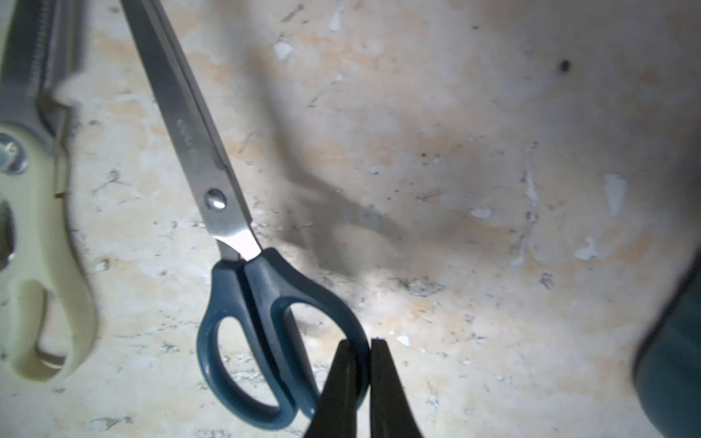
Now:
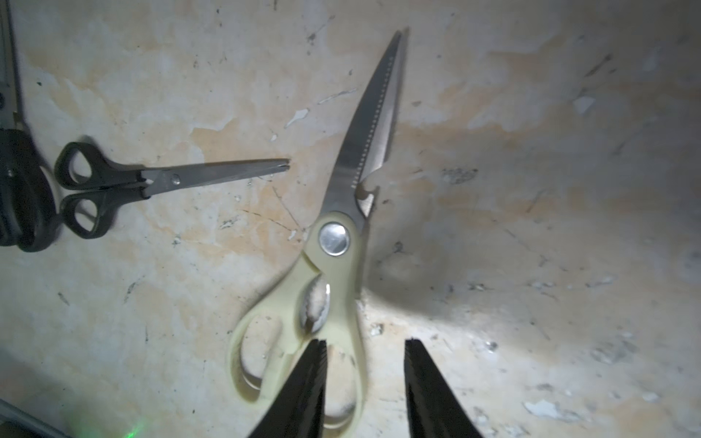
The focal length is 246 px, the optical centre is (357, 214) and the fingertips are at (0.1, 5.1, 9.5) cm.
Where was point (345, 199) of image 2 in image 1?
[22, 108]
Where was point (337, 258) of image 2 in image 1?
[14, 179]
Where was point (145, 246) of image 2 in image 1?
out of view
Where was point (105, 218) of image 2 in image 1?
out of view
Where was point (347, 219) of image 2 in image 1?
[27, 133]
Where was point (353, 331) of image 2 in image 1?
[51, 264]
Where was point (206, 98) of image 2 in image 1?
out of view
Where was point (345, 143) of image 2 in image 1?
[11, 36]
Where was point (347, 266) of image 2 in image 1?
[31, 189]
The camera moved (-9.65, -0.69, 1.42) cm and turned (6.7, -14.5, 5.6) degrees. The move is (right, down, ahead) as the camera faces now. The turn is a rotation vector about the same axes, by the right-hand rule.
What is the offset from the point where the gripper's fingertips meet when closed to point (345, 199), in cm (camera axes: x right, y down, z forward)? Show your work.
Match in image 1: (22, 108)
Lens distortion: small
With the camera's turn undone = (22, 108) rotated by (-6.7, 14.5, -5.6) degrees = (158, 183)
Parallax in x = 158 - 345 = -187 px
Pixels from centre = 158 - 357 = -199 px
Depth = (focal length · move right - pixels from centre · move ahead) / parallax = (246 · (-9.65) - (-199) · 1.42) / (-187) = (-2373.9 - (-282.58)) / (-187) = -2091.32 / (-187) = 11.2 cm
Right of the camera = (x - centre x) · depth / focal length = (345 - 357) · 11.2 / 246 = -0.5 cm
Down from the camera = (y - centre y) · depth / focal length = (199 - 214) · 11.2 / 246 = -0.7 cm
From the fingertips = (right, down, depth) - fingertips = (-0.5, -0.7, 11.2) - (0.1, 5.1, 9.5) = (-0.6, -5.8, 1.7) cm
Would closing now pinch that exact spot? no
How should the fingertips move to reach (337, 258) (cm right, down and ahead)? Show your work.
Match in image 1: (14, 179)
Lens distortion: small
With the camera's turn undone = (14, 179) rotated by (-6.7, 14.5, -5.6) degrees = (152, 236)
Parallax in x = 152 - 337 = -185 px
Pixels from centre = 152 - 357 = -205 px
Depth = (focal length · move right - pixels from centre · move ahead) / parallax = (246 · (-9.65) - (-205) · 1.42) / (-185) = (-2373.9 - (-291.1)) / (-185) = -2082.8 / (-185) = 11.3 cm
Right of the camera = (x - centre x) · depth / focal length = (337 - 357) · 11.3 / 246 = -0.9 cm
Down from the camera = (y - centre y) · depth / focal length = (258 - 214) · 11.3 / 246 = 2.0 cm
From the fingertips = (right, down, depth) - fingertips = (-0.9, 2.0, 11.3) - (0.1, 5.1, 9.5) = (-1.0, -3.1, 1.8) cm
Would closing now pinch that exact spot? no
